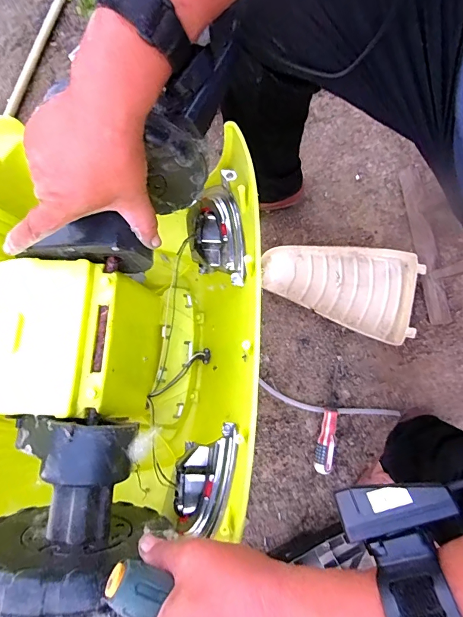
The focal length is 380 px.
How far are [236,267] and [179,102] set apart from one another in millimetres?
184

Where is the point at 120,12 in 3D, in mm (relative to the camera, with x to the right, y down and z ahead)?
(-69, -184, 234)

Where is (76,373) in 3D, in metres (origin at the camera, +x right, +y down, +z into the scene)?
(-0.142, 0.060, 0.347)

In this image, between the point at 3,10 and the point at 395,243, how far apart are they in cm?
113.7

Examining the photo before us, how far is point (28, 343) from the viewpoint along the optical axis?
35.4 cm

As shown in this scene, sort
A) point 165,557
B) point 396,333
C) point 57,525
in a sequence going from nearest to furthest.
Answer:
point 165,557, point 57,525, point 396,333

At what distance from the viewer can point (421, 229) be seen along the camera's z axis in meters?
0.73

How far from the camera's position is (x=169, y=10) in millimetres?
238

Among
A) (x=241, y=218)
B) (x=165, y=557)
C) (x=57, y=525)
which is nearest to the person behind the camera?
(x=165, y=557)

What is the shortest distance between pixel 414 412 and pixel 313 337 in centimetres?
22.8

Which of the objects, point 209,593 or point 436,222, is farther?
point 436,222

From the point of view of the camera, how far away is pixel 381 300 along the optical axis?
28.75 inches

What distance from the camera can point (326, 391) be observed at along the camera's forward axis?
2.355 feet

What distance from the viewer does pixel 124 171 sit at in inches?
11.59

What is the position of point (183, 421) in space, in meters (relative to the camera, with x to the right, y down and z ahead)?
(-0.064, 0.150, 0.501)

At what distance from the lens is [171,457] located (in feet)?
1.58

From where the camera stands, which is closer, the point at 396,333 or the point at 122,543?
the point at 122,543

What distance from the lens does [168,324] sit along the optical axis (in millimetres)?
497

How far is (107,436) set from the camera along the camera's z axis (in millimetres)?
317

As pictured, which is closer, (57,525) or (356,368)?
(57,525)

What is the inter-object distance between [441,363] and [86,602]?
68.1 cm

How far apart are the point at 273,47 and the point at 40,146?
25.4 centimetres

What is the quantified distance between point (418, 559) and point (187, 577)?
5.54 inches
